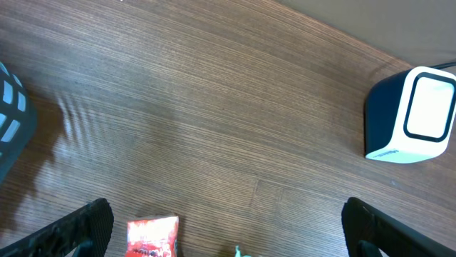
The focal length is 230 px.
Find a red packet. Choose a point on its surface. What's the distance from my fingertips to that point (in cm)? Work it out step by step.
Where the fingertips would meet: pixel (226, 210), depth ≈ 9.5 cm
Red packet: pixel (152, 232), depth ≈ 23.6 cm
Forward = object depth - fingertip depth = 23.6 - 9.5 = 14.1 cm
Right of the fingertips ≈ -7.6 cm
Down from the fingertips ≈ 7.2 cm
Distance = sqrt(forward^2 + right^2 + down^2) = sqrt(14.1^2 + (-7.6)^2 + 7.2^2) = 17.6 cm
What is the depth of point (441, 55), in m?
0.379
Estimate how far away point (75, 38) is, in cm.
29.5
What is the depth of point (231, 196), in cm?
29.3
